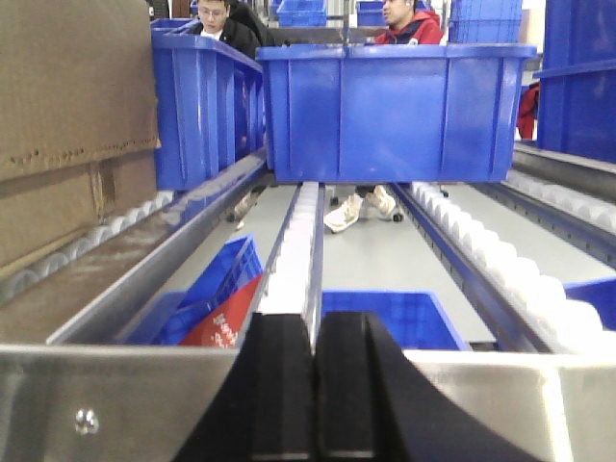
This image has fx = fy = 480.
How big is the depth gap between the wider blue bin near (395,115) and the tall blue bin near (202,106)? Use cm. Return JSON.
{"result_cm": 8.2}

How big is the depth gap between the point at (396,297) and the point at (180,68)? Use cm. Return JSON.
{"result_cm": 47.3}

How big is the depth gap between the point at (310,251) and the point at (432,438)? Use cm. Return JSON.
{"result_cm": 28.5}

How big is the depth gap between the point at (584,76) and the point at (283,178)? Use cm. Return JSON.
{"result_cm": 15.3}

